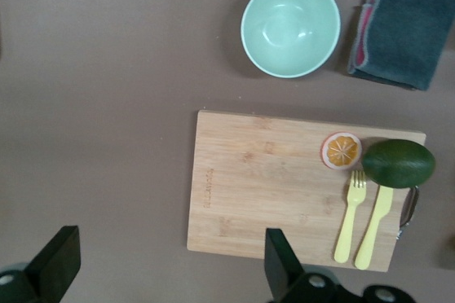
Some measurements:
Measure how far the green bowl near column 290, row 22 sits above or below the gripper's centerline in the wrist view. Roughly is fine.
About 16 centimeters up.

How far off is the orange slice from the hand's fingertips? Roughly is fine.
The fingertips are 37 centimeters from the orange slice.

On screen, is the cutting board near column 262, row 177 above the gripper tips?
Yes.

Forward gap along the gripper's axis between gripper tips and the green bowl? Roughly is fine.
28 centimeters in the pointing direction.

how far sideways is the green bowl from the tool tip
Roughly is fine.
Roughly 14 centimeters to the right for the green bowl.

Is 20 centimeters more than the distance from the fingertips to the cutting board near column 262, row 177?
no

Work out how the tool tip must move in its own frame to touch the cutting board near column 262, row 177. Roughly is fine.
Using the gripper's own axes, the move from the fingertips to the cutting board near column 262, row 177 is 11 centimeters to the right, 6 centimeters down and 31 centimeters forward.

